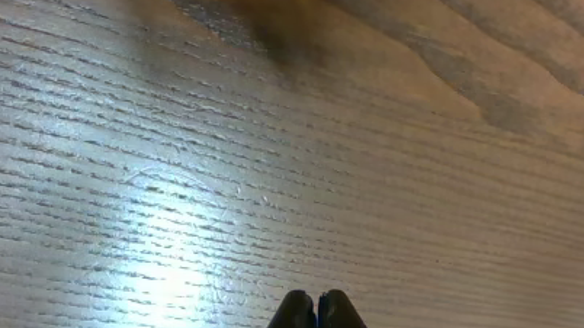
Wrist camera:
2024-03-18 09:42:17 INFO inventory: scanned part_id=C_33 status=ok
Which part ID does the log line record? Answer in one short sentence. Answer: The log line records part ID C_33.
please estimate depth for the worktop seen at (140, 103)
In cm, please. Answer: 12.2 centimetres.
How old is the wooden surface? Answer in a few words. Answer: Can't tell from the photo.
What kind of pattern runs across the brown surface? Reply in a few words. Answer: Streaky wood grain lines
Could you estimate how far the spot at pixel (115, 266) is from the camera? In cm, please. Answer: 14.3 centimetres.
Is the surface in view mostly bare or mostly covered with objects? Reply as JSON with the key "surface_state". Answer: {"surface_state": "mostly bare"}
